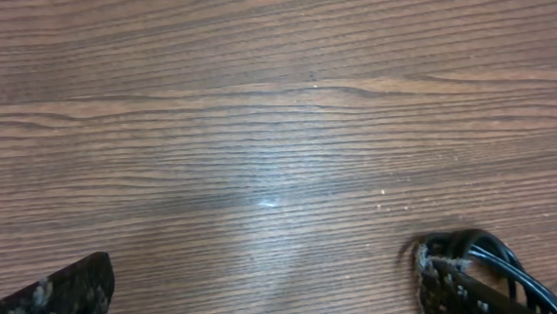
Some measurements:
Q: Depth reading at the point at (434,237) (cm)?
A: 21 cm
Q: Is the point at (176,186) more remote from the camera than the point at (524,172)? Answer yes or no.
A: no
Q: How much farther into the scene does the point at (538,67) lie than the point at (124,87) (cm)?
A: 6 cm
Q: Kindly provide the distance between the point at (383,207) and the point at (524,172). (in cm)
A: 12 cm
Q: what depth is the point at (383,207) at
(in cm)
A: 22 cm
